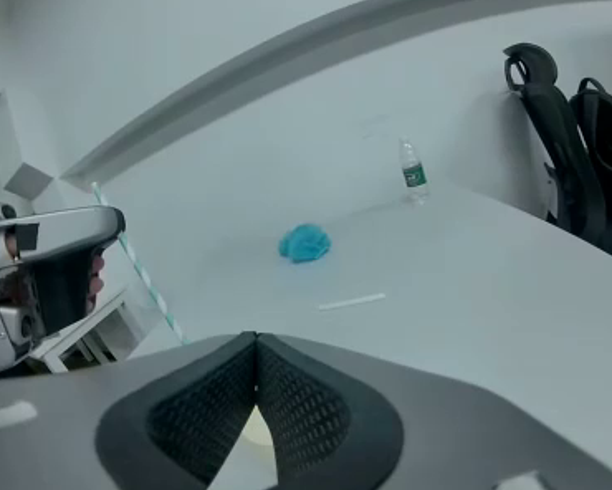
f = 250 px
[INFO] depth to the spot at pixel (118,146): 103 cm
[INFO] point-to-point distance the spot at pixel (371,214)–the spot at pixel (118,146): 130 cm
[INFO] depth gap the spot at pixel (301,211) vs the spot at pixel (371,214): 22 cm
